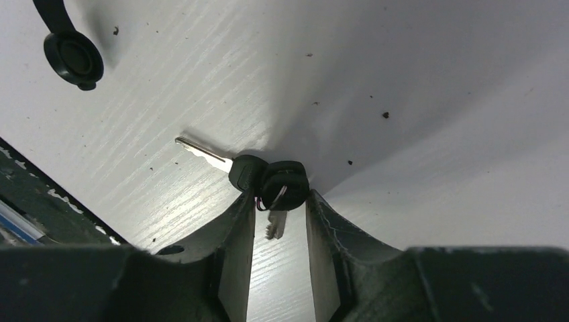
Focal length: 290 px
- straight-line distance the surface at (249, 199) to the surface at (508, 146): 0.11 m
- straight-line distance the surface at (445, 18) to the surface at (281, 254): 0.14 m
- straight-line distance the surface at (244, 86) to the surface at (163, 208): 0.09 m
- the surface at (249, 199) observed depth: 0.13 m
